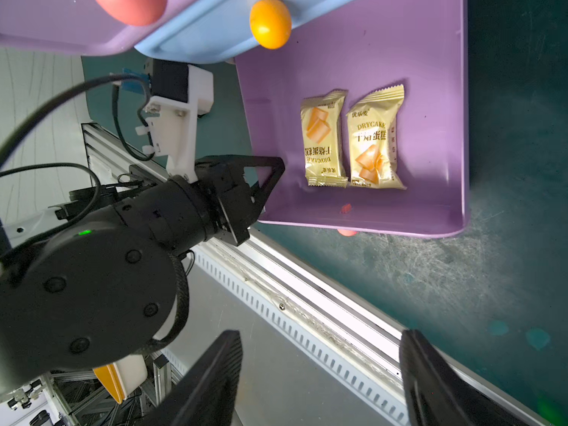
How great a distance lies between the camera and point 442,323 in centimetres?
25.0

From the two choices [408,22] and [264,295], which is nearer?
[408,22]

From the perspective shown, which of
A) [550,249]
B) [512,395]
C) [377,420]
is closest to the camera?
[550,249]

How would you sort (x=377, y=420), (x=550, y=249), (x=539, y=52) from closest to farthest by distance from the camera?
(x=539, y=52), (x=550, y=249), (x=377, y=420)

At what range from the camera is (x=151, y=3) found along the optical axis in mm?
93

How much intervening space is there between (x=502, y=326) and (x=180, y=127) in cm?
32.6

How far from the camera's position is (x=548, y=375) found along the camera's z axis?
0.676ft

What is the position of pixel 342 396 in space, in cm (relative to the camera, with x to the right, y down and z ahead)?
(8.2, 23.7, 35.3)

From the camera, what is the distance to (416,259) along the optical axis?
24.8 cm

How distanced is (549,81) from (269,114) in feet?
0.807

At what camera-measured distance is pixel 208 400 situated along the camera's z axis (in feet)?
0.243

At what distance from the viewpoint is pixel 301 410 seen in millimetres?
412

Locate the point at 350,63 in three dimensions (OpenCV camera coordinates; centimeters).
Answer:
(6.4, -13.3, 23.4)

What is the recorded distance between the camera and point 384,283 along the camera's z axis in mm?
277

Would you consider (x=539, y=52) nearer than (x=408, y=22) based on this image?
Yes

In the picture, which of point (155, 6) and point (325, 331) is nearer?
point (155, 6)

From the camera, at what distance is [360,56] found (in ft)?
0.746

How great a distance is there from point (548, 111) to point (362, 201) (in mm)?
154

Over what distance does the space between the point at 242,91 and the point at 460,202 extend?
0.240 metres

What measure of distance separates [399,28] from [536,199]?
0.557 ft

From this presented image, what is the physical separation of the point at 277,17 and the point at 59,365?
0.202m

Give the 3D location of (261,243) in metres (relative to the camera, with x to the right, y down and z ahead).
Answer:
(-0.030, 0.041, 0.375)

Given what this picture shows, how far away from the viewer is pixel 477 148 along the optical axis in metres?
0.195
